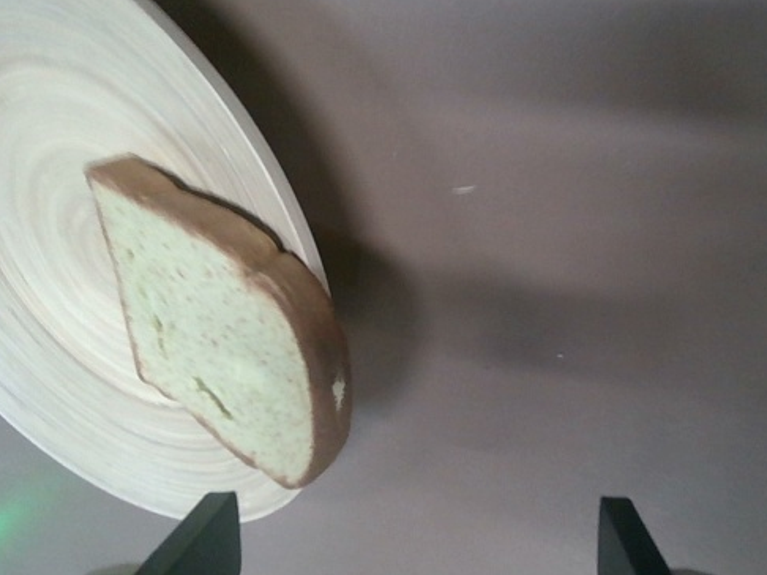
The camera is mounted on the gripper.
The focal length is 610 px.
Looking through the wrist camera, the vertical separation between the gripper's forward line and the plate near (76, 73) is 5.4 inches up.
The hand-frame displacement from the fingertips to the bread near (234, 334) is 3.0 inches to the left, 1.3 inches up and 2.9 inches forward.
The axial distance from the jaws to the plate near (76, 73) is 4.0 inches.
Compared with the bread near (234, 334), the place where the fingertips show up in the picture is lower.
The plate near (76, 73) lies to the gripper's left.
